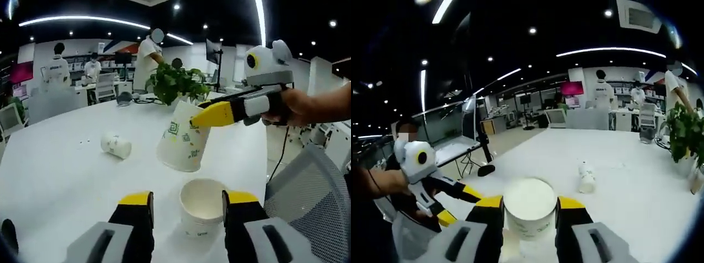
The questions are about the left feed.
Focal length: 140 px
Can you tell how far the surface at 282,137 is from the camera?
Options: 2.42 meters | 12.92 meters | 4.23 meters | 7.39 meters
2.42 meters
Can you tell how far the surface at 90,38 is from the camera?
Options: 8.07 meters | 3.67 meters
3.67 meters
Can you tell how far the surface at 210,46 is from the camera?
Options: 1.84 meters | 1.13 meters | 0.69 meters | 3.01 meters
1.84 meters
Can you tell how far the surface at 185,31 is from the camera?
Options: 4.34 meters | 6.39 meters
4.34 meters
